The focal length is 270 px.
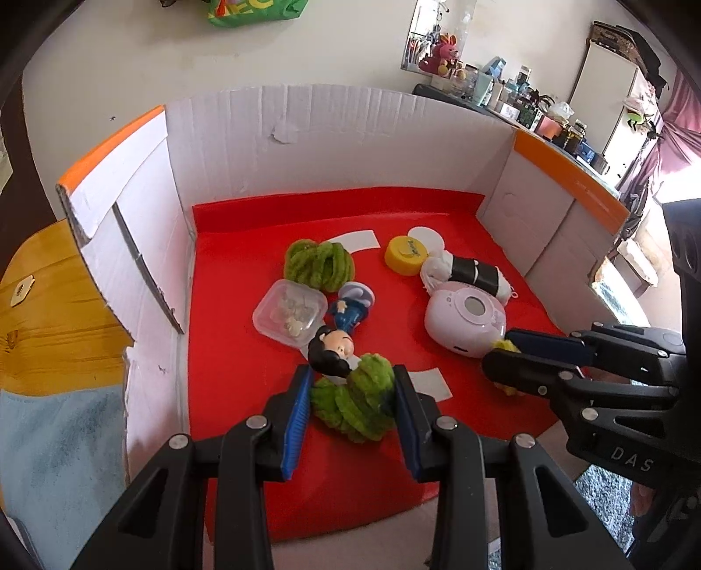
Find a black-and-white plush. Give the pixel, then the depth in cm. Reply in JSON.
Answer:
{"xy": [471, 274], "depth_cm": 16.1}

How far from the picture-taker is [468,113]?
6.14 inches

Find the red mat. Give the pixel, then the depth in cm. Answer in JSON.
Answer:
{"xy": [236, 350], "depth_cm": 13.2}

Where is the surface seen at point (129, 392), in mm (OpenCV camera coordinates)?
(-80, 32, 69)

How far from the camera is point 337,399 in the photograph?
103 mm

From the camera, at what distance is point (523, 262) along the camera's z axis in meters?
0.201

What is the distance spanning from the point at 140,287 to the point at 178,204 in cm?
8.1

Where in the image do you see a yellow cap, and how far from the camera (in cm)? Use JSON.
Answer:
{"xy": [405, 254], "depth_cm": 17.8}

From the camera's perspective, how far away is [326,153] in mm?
164

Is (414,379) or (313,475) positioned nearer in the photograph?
(313,475)

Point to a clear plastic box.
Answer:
[290, 313]

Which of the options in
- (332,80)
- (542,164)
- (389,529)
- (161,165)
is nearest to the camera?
(389,529)

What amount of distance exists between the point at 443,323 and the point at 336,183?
0.409ft

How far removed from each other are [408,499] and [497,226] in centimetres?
23.6

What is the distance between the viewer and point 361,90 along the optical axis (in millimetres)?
135

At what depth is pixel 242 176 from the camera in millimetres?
156

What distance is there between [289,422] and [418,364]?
85 millimetres

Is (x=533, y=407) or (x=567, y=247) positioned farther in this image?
(x=567, y=247)

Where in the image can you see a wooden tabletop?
[52,324]

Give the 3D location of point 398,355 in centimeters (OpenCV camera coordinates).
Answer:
(2.6, 2.8, 14.4)

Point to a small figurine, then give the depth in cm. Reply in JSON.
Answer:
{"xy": [337, 333], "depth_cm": 12.3}

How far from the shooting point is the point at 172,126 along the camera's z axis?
4.25 inches

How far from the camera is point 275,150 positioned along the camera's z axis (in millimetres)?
151
